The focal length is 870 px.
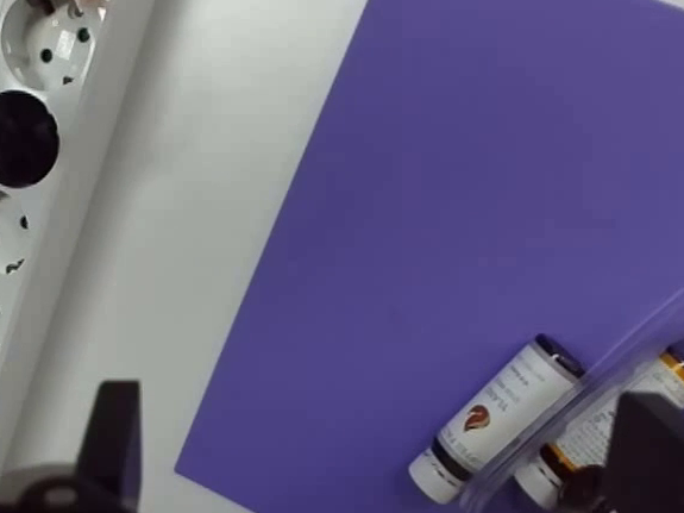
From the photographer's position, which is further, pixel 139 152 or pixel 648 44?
pixel 139 152

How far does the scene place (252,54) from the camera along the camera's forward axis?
0.373 metres

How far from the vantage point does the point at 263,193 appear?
37.8 cm

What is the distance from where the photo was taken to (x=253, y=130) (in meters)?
0.376

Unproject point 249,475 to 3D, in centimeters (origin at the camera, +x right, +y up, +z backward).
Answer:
(-4.2, -10.0, -39.0)

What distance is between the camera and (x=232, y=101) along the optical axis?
376 millimetres

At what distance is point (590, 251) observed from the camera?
36.1 centimetres

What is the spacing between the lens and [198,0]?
0.373m

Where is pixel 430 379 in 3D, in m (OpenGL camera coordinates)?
(0.036, -0.052, -0.374)

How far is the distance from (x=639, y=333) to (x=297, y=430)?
0.473 ft

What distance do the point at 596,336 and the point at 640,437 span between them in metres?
0.214

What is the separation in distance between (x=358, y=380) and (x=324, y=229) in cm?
6.7

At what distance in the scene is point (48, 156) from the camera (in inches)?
13.65

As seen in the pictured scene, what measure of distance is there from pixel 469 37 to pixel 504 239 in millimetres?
81

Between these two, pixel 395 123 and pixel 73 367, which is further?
pixel 73 367

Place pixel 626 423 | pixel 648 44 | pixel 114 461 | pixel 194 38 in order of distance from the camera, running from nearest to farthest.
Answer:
1. pixel 114 461
2. pixel 626 423
3. pixel 648 44
4. pixel 194 38

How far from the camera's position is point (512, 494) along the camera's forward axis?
37.0 centimetres

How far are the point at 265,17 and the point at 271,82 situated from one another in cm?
2.7

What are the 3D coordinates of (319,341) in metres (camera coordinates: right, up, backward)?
(-0.010, -0.037, -0.379)

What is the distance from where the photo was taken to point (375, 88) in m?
0.366

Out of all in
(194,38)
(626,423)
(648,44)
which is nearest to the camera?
(626,423)

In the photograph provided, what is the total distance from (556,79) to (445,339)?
0.111 metres
